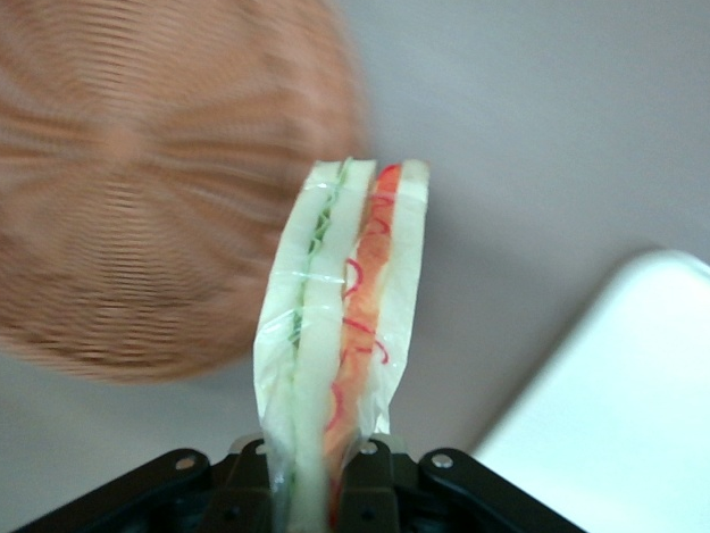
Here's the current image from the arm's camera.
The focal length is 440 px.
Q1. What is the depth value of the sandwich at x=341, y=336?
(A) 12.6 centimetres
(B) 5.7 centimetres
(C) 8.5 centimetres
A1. (A)

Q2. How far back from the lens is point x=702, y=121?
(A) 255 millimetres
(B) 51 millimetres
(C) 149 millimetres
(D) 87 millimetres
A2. (A)

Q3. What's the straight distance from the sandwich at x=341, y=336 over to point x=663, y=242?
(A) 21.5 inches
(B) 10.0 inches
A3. (B)

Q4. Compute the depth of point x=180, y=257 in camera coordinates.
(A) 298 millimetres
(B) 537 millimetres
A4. (A)

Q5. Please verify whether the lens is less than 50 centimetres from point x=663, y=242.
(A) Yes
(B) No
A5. (A)

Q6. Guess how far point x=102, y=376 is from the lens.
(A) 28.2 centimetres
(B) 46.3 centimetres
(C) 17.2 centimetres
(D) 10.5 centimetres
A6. (A)

